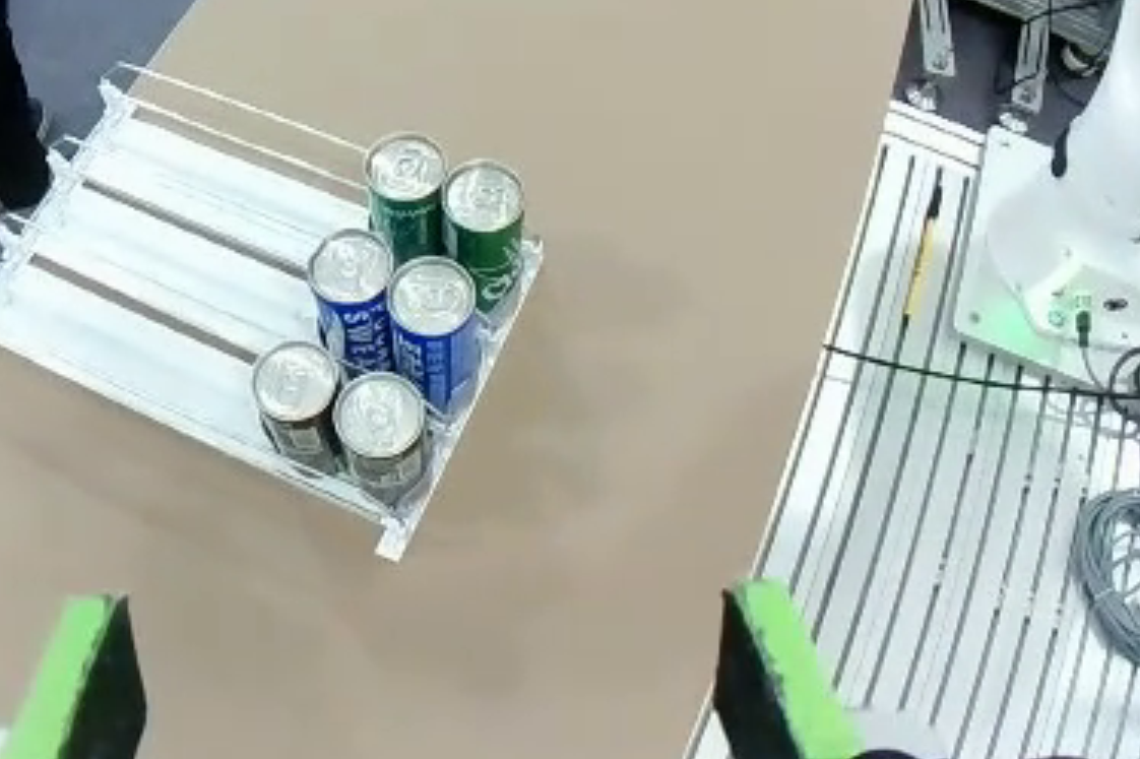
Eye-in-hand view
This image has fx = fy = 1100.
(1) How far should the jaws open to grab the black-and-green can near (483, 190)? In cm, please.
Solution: About 4.6 centimeters
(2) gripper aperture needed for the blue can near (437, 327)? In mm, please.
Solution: About 50 millimeters
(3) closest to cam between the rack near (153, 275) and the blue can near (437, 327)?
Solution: The blue can
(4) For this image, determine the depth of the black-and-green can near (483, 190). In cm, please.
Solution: About 66.9 centimeters
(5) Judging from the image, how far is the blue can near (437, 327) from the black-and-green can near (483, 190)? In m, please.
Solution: About 0.096 meters
